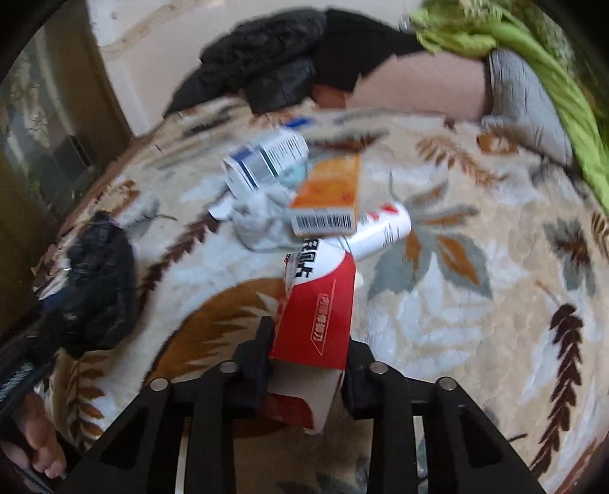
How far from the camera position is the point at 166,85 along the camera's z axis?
0.664 m

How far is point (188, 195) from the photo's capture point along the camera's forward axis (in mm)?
257

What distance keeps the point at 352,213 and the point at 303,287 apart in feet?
0.235

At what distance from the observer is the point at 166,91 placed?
0.689 meters

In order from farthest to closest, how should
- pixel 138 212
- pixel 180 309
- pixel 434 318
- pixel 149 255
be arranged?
pixel 138 212 → pixel 149 255 → pixel 180 309 → pixel 434 318

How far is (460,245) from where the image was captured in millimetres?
169

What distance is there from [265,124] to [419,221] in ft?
1.159

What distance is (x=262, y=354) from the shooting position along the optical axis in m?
0.087

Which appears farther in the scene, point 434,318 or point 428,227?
point 428,227

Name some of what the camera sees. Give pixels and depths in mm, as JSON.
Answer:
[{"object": "red box", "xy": [318, 304], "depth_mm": 92}, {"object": "orange box", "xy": [329, 198], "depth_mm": 156}, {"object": "white bottle", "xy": [381, 230], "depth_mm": 164}]

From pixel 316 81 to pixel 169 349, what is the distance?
0.590m

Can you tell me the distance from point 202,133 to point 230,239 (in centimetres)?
36.1

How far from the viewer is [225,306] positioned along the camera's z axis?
16.6 cm

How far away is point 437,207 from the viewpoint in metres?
0.198

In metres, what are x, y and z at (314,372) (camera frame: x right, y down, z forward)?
(0.005, 0.042, 0.081)

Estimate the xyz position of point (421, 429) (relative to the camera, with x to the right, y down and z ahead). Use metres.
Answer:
(0.068, 0.093, 0.092)

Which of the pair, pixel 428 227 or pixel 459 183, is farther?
pixel 459 183

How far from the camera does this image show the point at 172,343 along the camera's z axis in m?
0.148
